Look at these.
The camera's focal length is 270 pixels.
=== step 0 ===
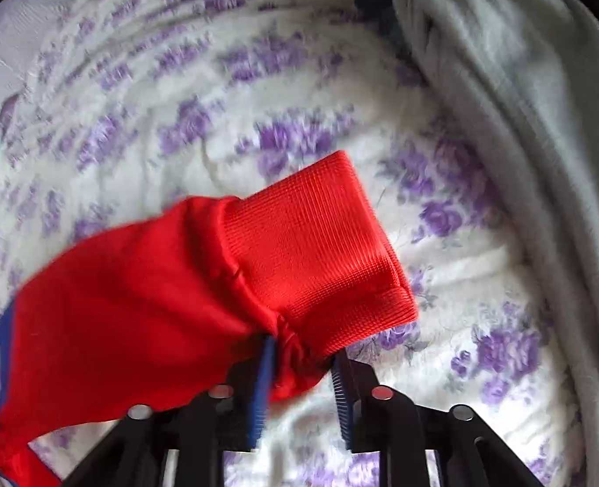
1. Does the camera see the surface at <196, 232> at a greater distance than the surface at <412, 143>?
no
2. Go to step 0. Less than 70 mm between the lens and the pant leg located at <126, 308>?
no
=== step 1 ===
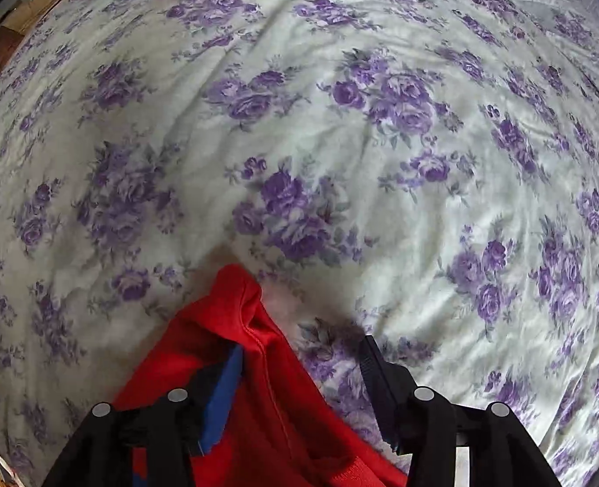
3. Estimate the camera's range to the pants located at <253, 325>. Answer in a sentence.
The distance from the camera to the pants located at <253, 325> is 107 mm.
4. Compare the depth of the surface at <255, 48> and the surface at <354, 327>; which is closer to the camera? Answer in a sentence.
Of the surface at <354, 327> and the surface at <255, 48>, the one nearer the lens is the surface at <354, 327>.
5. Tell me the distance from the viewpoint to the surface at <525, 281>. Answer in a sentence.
The range from the camera to the surface at <525, 281> is 111 mm.
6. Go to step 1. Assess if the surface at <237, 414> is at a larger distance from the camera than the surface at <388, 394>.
yes
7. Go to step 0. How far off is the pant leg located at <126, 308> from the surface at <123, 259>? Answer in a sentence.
The actual distance between the surface at <123, 259> and the pant leg located at <126, 308> is close to 24 mm.
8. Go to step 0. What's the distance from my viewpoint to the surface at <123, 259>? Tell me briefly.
The depth of the surface at <123, 259> is 110 mm.
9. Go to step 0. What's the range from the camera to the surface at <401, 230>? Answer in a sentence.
The surface at <401, 230> appears at a camera distance of 113 mm.
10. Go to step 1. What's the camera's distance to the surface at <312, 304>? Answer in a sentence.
Seen from the camera, the surface at <312, 304> lies at a depth of 111 mm.
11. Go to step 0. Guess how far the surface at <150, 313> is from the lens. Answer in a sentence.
Looking through the camera, the surface at <150, 313> is about 106 mm away.
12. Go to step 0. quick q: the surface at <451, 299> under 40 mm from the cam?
no
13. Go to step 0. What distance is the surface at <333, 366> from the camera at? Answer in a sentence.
From where the picture was taken, the surface at <333, 366> is about 92 mm away.
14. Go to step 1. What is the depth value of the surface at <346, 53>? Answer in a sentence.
Looking through the camera, the surface at <346, 53> is about 136 mm away.
